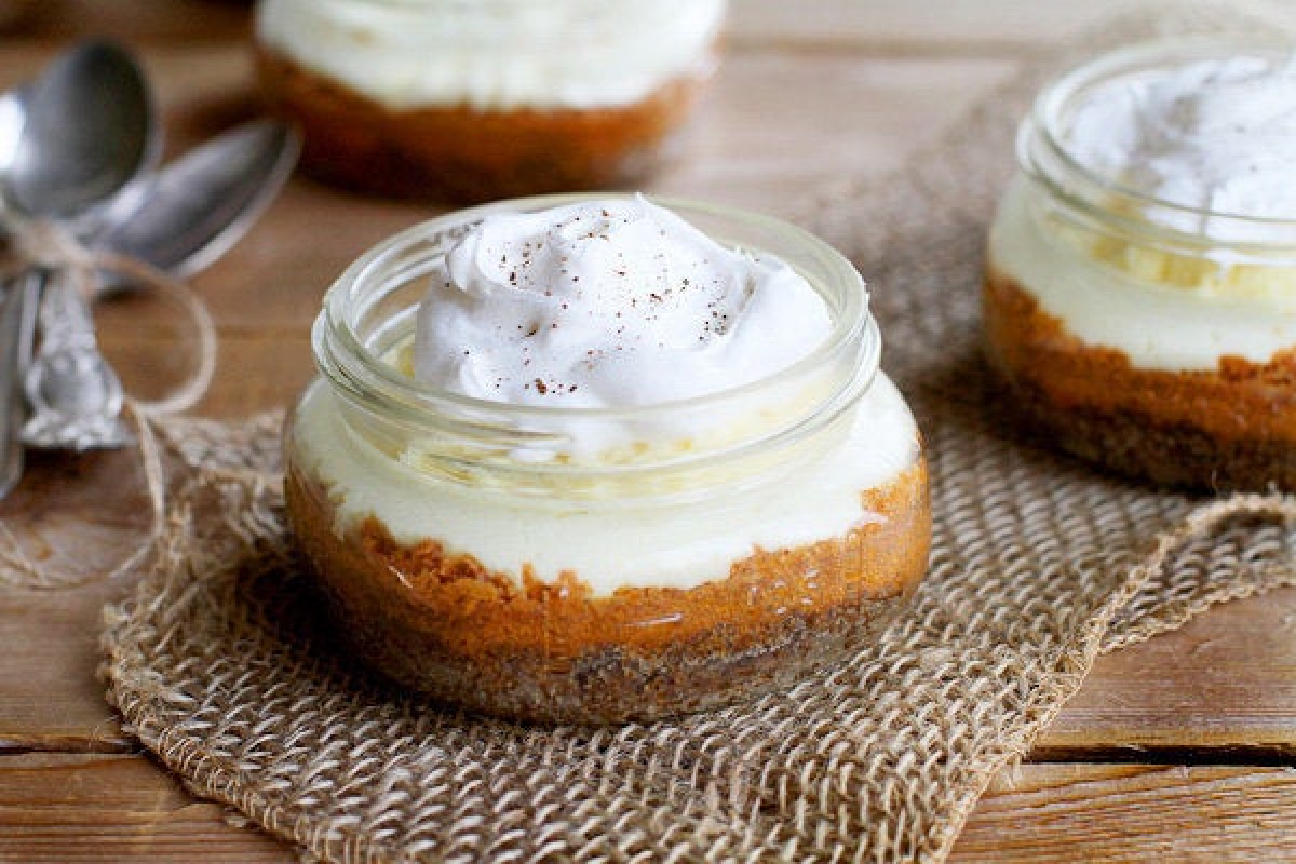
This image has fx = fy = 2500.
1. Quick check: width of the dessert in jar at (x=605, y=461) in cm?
8.7
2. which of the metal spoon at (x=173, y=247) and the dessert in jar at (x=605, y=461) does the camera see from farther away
metal spoon
